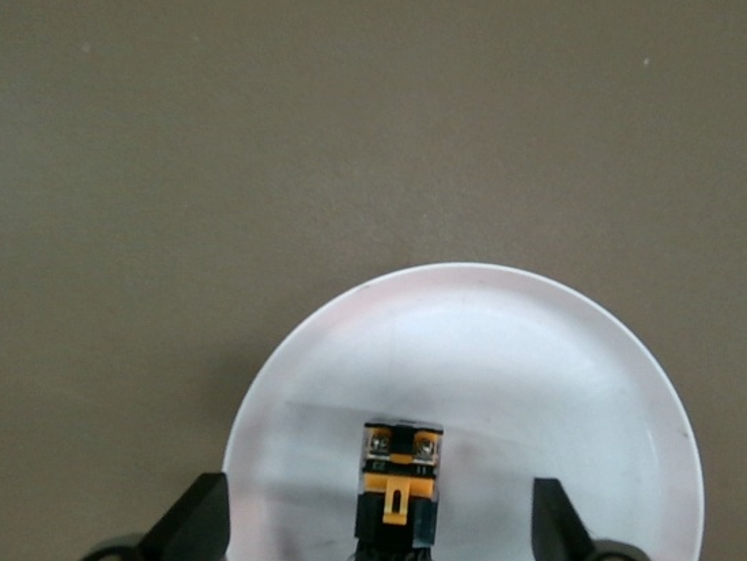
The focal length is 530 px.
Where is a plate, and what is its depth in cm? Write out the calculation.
Position in the image: (539, 384)
Edge pixels: (229, 443), (694, 443)
Span in the image = 694 - 229 = 465 px
Actual span: about 17.7 cm
Distance = focal length * actual span / span in the image = 530 * 17.7 / 465 = 20.2 cm
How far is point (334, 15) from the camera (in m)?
0.220
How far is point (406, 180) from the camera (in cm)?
21.9
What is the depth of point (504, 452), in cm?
20.9
